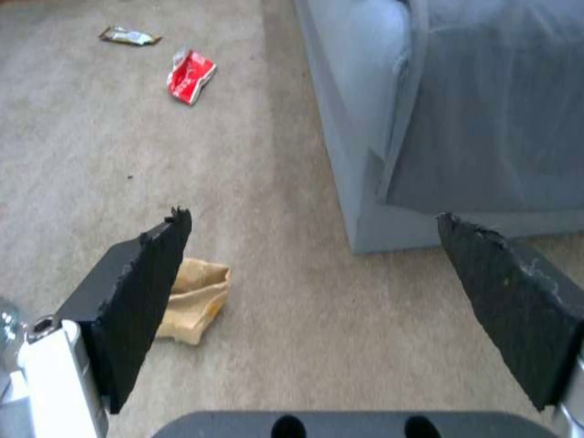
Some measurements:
Pick the farther one: pixel 513,19 or the red packet near 191,75.
A: the red packet near 191,75
B: pixel 513,19
A: the red packet near 191,75

Depth of the brown paper near 194,301 from the viewer?
A: 782 millimetres
B: 1434 millimetres
C: 426 millimetres
C: 426 millimetres

For pixel 552,174 and pixel 458,225, which is farther from the camera?
A: pixel 552,174
B: pixel 458,225
A: pixel 552,174

Estimate the camera's range to pixel 435,168.
A: 127 millimetres
B: 201 millimetres
C: 317 millimetres
D: 500 millimetres
C: 317 millimetres

